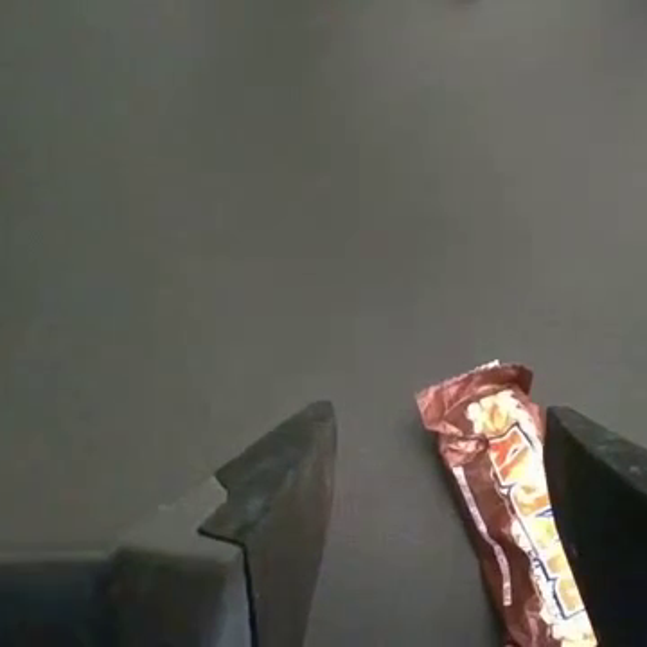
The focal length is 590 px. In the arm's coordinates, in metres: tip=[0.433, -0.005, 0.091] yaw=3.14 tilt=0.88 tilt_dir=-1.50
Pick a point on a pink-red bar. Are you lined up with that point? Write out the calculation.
Pink-red bar: at (520, 504)
Going straight down, the gripper lands at: (448, 526)
Offset right in the image ≈ 0.021 m
Offset up in the image ≈ 0.003 m
Image right, in the arm's axes = (cos(yaw), sin(yaw)) = (cos(3.14), sin(3.14)) = (-1.000, 0.002)
Image up, in the arm's axes = (-sin(yaw), cos(yaw)) = (-0.002, -1.000)
Move = offset right × image right + offset up × image up = 0.021 × (-1.000, 0.002) + 0.003 × (-0.002, -1.000) = (-0.021, -0.003) m
Target = tip + move = (0.433, -0.005) + (-0.021, -0.003) = (0.412, -0.008) m
Distance to move = √((-0.021)² + (-0.003)²) = 0.021 m
Lined up (within 0.02 m)? 0.021 ≥ 0.02, so no
